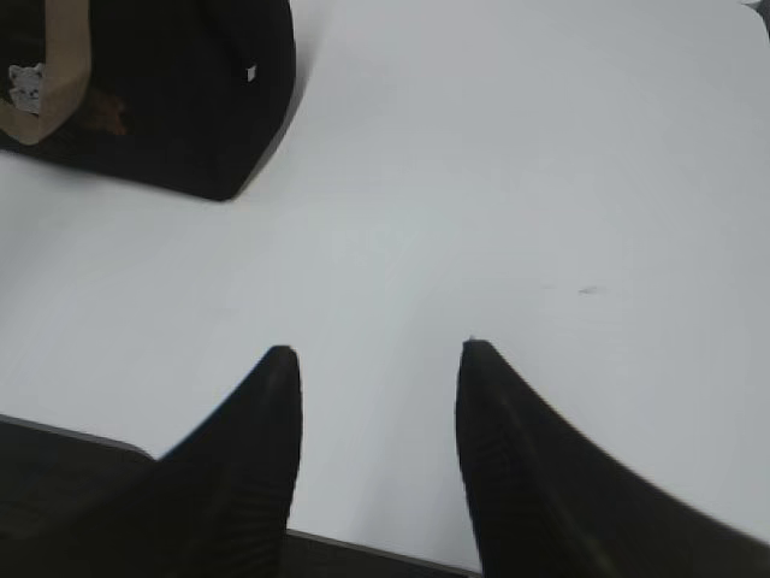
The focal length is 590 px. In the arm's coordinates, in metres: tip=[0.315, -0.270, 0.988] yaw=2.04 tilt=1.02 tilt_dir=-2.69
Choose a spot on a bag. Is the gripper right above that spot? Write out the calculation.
Bag: at (181, 84)
Spot straight below the gripper: (367, 553)
Error right in the image ≈ -0.105 m
Error up in the image ≈ 0.228 m
Image right, in the arm's axes = (cos(yaw), sin(yaw)) = (cos(2.04), sin(2.04)) = (-0.452, 0.892)
Image up, in the arm's axes = (-sin(yaw), cos(yaw)) = (-0.892, -0.452)
Move = error right × image right + error up × image up = -0.105 × (-0.452, 0.892) + 0.228 × (-0.892, -0.452) = (-0.156, -0.197) m
New position = tip + move = (0.315, -0.270) + (-0.156, -0.197) = (0.159, -0.467) m
Length of the move = √((-0.156)² + (-0.197)²) = 0.251 m
Lined up (within 0.02 m)? 0.251 ≥ 0.02, so no
